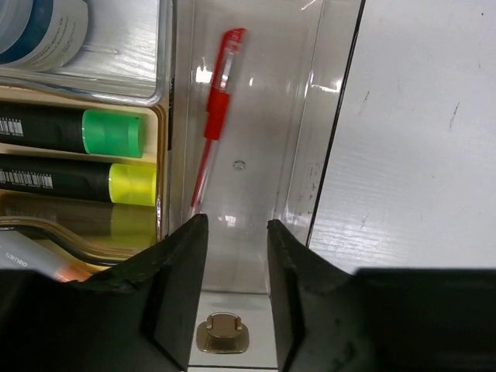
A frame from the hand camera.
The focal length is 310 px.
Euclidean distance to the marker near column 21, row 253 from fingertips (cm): 14.8
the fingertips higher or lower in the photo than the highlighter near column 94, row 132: lower
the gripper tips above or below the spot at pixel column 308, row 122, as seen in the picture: below
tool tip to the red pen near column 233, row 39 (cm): 10.9
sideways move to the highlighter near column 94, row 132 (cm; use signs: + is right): -8.5
